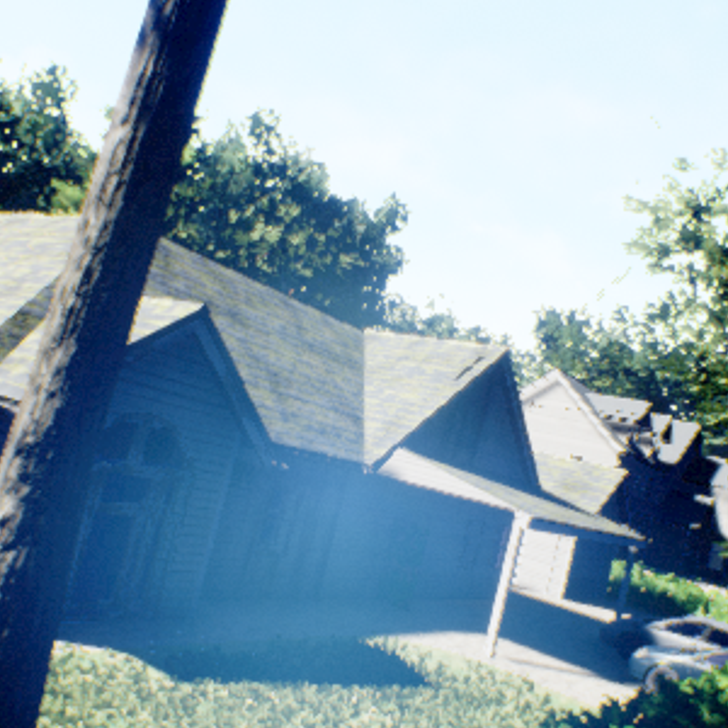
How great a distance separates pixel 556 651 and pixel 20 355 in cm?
1464

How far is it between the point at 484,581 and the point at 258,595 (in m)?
10.6

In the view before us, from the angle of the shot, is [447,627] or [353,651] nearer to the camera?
[353,651]

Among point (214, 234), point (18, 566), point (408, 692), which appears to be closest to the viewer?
point (18, 566)

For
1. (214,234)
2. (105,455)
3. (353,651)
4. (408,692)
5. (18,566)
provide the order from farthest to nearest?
(214,234), (105,455), (353,651), (408,692), (18,566)

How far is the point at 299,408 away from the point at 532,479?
10939 millimetres

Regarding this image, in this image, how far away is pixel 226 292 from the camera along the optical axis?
808 inches

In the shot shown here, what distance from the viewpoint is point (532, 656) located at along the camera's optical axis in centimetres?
1809

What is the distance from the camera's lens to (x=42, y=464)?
5166 millimetres

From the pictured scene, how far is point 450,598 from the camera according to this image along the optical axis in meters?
23.7

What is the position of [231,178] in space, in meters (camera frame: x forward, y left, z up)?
(80.12, 13.32, 18.55)

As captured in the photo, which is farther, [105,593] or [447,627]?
[447,627]

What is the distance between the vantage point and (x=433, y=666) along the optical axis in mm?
14869

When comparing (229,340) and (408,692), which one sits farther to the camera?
(229,340)

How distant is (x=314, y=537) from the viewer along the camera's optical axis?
1827 centimetres

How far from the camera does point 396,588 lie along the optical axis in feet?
66.2

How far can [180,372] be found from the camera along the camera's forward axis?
43.5 ft

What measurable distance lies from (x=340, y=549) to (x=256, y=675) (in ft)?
25.0

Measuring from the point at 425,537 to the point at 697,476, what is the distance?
45.9 m

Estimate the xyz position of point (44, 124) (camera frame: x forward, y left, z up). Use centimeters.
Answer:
(6649, 2655, 1971)

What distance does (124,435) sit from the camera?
1708cm

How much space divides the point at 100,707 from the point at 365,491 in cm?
1109

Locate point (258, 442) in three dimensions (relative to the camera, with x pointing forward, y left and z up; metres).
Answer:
(14.15, 1.91, -1.48)
